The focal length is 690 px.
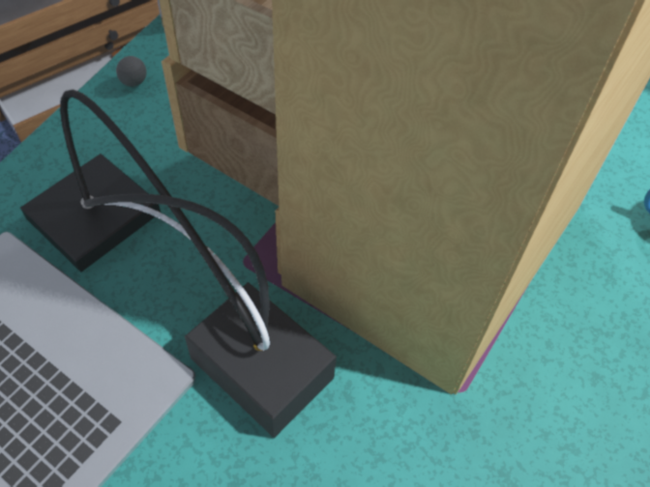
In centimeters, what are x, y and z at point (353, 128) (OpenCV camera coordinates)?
(2.2, -8.8, 53.0)

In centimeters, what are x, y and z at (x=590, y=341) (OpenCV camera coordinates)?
(29.1, 10.8, 77.5)

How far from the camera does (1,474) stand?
654 mm

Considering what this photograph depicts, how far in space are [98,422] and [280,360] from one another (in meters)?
0.197

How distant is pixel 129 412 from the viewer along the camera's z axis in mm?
695

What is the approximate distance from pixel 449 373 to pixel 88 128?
1.927ft

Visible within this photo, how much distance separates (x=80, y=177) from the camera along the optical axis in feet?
2.667

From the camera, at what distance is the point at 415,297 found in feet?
2.109

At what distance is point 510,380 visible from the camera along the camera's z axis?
74.5 centimetres

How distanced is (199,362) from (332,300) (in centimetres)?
15.7

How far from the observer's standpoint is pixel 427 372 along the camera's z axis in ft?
2.400

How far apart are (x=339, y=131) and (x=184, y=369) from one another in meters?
0.328

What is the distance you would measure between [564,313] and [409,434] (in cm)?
23.4

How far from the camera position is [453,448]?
700 mm

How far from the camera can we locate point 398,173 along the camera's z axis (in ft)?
1.752

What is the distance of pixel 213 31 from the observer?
0.567 metres

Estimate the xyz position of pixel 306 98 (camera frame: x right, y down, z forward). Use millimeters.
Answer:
(-15, -114, 539)

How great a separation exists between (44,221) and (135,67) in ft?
0.904
